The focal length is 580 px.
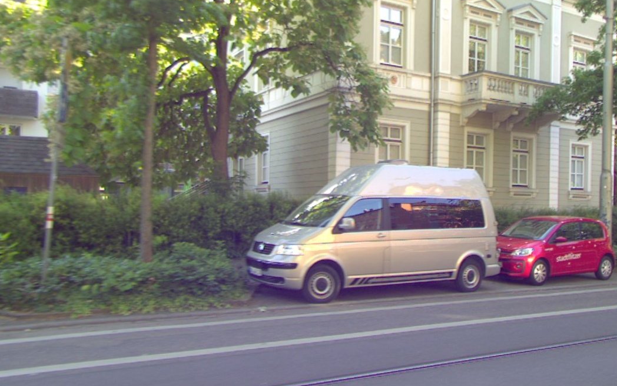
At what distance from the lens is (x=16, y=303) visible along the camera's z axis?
832cm

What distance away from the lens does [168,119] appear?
64.1ft

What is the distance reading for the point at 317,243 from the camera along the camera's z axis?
32.3 feet

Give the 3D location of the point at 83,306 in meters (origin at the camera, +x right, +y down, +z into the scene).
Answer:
(-3.20, 1.56, 8.39)

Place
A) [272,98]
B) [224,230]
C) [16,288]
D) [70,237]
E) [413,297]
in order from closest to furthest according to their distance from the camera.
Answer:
[16,288], [413,297], [70,237], [224,230], [272,98]

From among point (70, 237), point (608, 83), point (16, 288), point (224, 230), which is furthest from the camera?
point (608, 83)

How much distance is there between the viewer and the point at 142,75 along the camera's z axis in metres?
9.59

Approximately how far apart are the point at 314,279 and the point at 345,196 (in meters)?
1.54

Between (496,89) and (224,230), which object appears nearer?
(224,230)

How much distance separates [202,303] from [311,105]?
1132 cm

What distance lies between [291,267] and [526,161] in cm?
1511

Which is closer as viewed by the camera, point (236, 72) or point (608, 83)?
point (236, 72)

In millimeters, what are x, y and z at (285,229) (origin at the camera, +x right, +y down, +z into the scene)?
(-390, 605, 9911)

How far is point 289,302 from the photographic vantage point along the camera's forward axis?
31.1ft

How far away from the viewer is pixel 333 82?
1772cm

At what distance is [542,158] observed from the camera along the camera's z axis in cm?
2205

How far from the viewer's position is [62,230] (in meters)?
13.0

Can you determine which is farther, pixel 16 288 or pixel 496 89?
pixel 496 89

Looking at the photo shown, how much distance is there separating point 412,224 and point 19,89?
2711cm

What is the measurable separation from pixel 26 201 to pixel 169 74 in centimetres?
644

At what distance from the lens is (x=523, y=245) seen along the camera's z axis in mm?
12795

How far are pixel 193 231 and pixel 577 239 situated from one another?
9.17m

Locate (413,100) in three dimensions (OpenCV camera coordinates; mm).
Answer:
(3543, -2982, 19414)
